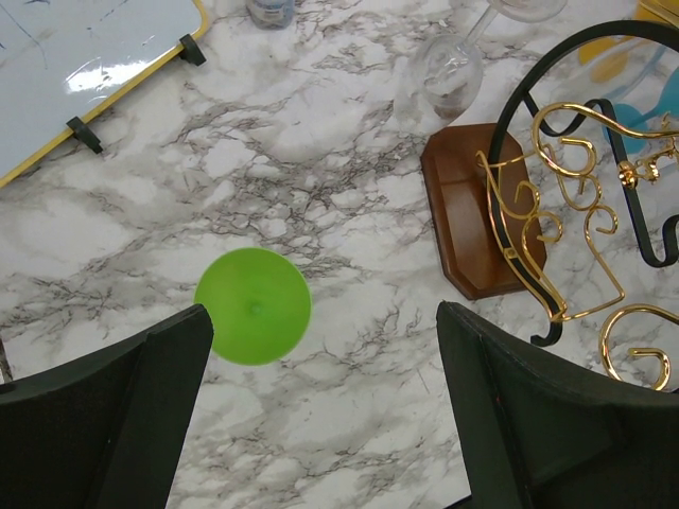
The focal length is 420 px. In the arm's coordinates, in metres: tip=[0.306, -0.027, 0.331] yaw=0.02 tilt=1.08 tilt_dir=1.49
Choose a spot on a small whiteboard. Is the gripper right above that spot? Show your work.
Small whiteboard: at (74, 55)
Going straight down, the gripper lands at: (292, 327)
Error right in the picture ≈ -0.211 m
Error up in the picture ≈ 0.266 m
Picture right, in the arm's axes = (cos(yaw), sin(yaw)) = (cos(0.02), sin(0.02)) = (1.000, 0.020)
Picture up, in the arm's axes = (-sin(yaw), cos(yaw)) = (-0.020, 1.000)
Move = error right * picture right + error up * picture up = -0.211 * (1.000, 0.020) + 0.266 * (-0.020, 1.000) = (-0.216, 0.262) m
Target = tip + move = (0.306, -0.027) + (-0.216, 0.262) = (0.090, 0.235) m
Length of the move = sqrt((-0.216)^2 + 0.262^2) = 0.340 m
Lined up (within 0.02 m)? 0.340 >= 0.02, so no
